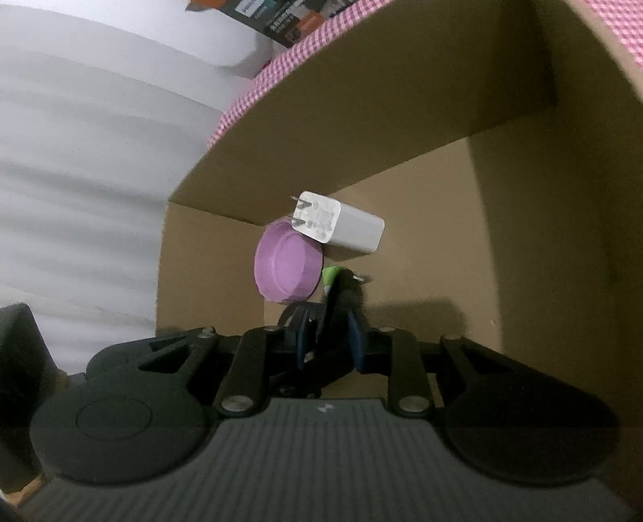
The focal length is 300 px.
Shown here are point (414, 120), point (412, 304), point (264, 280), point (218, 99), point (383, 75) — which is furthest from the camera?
point (218, 99)

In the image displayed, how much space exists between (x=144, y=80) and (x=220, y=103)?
1.367 feet

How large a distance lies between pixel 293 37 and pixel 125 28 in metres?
0.729

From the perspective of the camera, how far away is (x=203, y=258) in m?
0.269

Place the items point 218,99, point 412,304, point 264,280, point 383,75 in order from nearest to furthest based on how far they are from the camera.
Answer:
point 383,75 < point 412,304 < point 264,280 < point 218,99

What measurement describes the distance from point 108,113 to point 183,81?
38.0cm

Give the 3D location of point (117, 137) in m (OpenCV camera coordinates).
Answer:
(-0.880, -0.463, 0.983)

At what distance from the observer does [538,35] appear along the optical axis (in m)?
0.086

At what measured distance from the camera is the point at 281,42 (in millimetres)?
890

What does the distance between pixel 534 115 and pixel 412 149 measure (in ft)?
0.303

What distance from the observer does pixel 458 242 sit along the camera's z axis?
0.181 m

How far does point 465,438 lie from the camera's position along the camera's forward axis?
43mm

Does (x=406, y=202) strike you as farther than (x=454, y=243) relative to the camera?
Yes

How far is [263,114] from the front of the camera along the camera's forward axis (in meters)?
0.163

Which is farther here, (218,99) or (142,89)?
(218,99)

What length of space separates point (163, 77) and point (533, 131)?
146.2 cm

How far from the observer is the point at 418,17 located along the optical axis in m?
0.097

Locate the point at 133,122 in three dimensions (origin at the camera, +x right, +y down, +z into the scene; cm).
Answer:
(-83.7, -53.9, 102.8)

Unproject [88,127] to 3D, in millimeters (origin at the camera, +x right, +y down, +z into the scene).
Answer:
(-988, -498, 881)

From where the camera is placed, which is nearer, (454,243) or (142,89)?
(454,243)

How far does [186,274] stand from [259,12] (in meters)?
0.941

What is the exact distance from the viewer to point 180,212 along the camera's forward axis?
26.1 cm

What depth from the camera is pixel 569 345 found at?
119 mm
